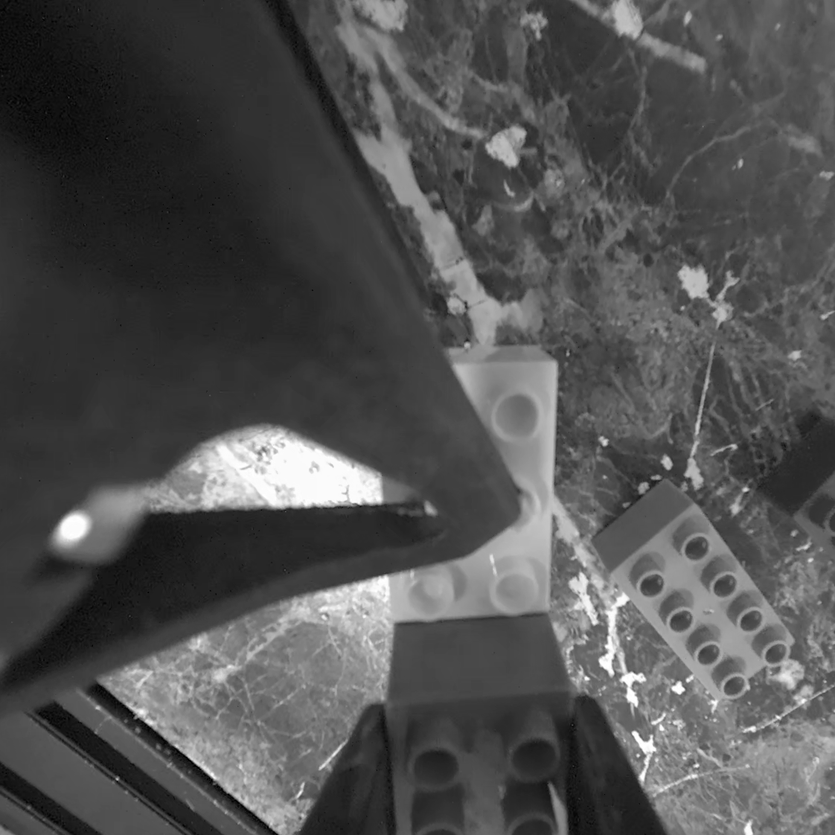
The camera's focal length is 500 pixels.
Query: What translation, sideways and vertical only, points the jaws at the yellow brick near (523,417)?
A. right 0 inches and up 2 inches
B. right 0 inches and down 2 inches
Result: A. right 0 inches and up 2 inches
